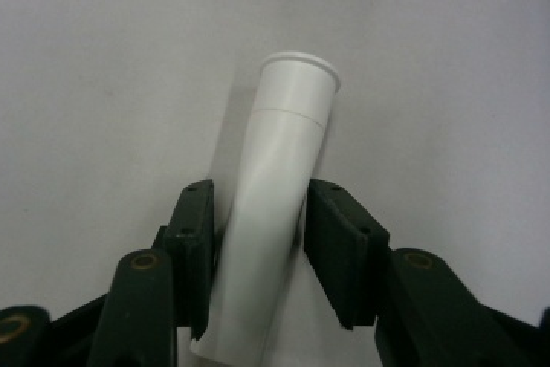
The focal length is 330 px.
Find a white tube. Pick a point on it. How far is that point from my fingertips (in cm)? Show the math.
Where the fingertips would meet: at (262, 205), depth ≈ 11.4 cm
White tube: at (300, 80), depth ≈ 9.6 cm
Ahead = object depth − fingertip depth = 9.6 − 11.4 = -1.8 cm
Right of the fingertips ≈ 1.0 cm
Down from the fingertips ≈ -3.7 cm
Straight-line distance = √(ahead² + right² + down²) = √((-1.8)² + 1.0² + (-3.7)²) = 4.2 cm
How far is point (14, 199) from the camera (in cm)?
11.1
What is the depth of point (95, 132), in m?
0.117
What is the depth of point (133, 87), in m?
0.120
